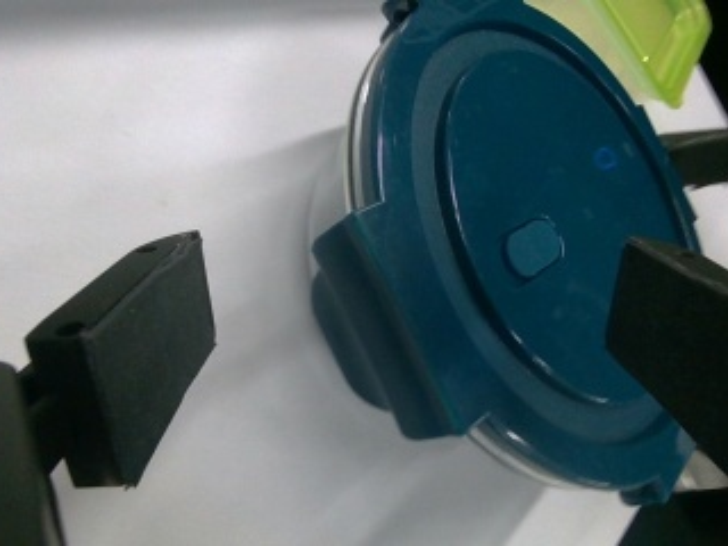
(1) what depth is the spot at (187, 42) at
(in cm)
Solution: The depth is 16.8 cm.
(2) Out of the spot at (28, 392) and the lid seen at (533, 205), which one is the farther away?
Solution: It would be the lid seen at (533, 205).
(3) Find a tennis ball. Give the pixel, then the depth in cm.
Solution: I can't tell, because I don't see any tennis ball.
(4) Could you check which is nearer to the camera, the spot at (114, 139) or the spot at (135, 428)?
Solution: The spot at (135, 428) is closest.
